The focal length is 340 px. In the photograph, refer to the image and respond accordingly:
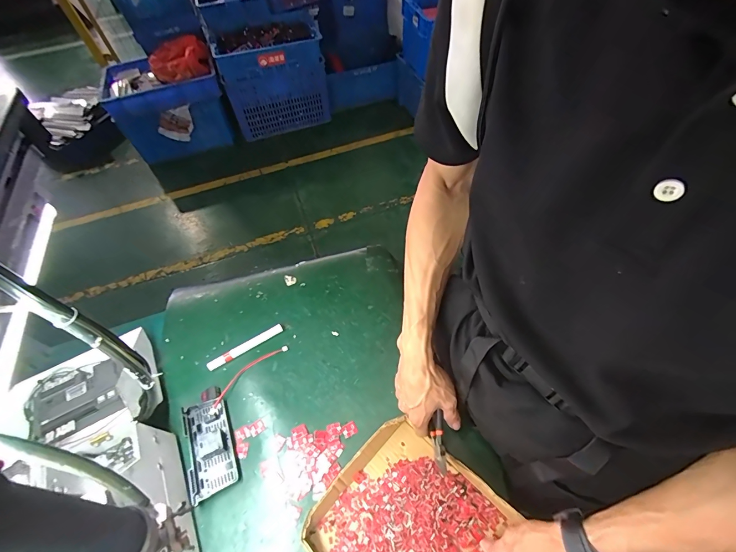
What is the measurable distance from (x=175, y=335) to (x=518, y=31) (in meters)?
0.727

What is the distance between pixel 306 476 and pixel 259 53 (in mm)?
2017

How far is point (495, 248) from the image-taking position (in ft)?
1.058

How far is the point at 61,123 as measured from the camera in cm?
209.1

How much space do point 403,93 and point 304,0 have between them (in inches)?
28.67

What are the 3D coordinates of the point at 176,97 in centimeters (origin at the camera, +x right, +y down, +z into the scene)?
(-102.3, -95.2, 184.3)

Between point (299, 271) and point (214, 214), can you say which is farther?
point (214, 214)

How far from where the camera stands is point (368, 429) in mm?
575

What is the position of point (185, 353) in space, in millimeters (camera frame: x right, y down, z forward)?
(-352, 150, 664)

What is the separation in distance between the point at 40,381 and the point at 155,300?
1.138 meters

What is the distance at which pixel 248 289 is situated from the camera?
0.743 meters

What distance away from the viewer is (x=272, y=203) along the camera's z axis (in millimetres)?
1867

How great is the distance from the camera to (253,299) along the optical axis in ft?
2.386

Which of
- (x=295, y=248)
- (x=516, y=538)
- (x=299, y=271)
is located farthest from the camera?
(x=295, y=248)

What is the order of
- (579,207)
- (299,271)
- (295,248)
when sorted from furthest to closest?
1. (295,248)
2. (299,271)
3. (579,207)

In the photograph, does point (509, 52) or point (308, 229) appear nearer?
point (509, 52)

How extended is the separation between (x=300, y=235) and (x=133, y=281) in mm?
823

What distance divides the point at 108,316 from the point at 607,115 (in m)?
1.818

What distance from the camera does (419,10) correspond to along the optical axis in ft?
5.599

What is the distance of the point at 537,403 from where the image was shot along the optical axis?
0.354m

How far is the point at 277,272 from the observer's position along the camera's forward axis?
76.9cm

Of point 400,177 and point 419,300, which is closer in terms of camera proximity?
point 419,300

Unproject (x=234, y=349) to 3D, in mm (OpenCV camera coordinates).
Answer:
(-252, 139, 650)
